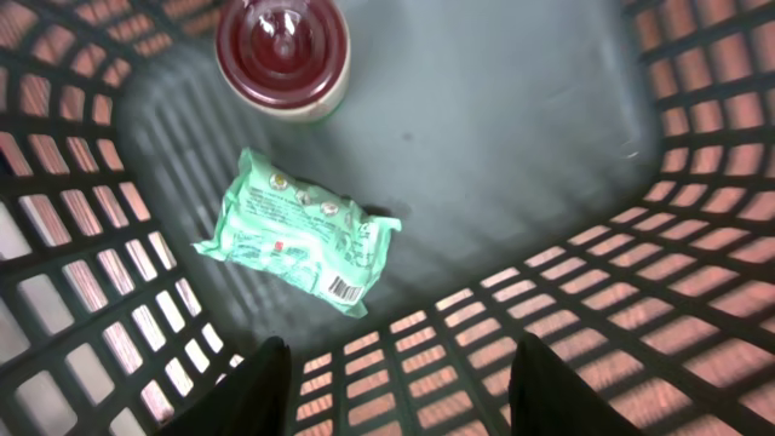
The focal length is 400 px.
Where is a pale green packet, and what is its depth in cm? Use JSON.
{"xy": [297, 231], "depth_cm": 26.3}
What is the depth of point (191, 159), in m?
0.274
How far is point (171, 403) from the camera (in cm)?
20.6
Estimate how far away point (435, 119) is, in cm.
28.8
